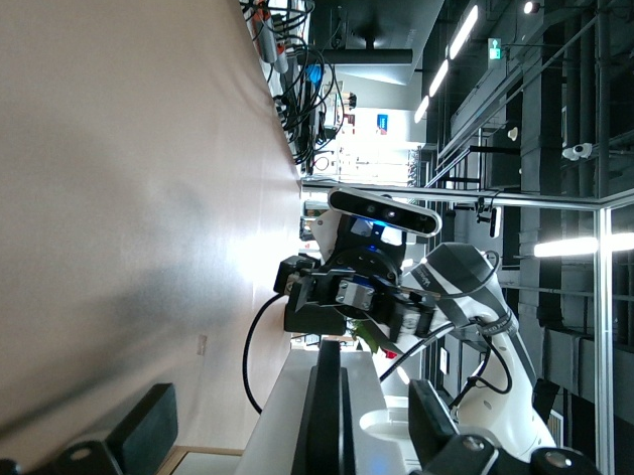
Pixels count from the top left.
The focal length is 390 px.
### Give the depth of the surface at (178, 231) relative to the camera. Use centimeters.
38.2 centimeters

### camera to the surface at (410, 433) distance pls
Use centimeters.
14.4 centimeters

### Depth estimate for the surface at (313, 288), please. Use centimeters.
37.2 centimeters

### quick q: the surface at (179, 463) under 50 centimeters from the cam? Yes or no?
Yes

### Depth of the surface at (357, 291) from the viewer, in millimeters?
379 millimeters

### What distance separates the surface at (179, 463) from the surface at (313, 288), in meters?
0.215 meters

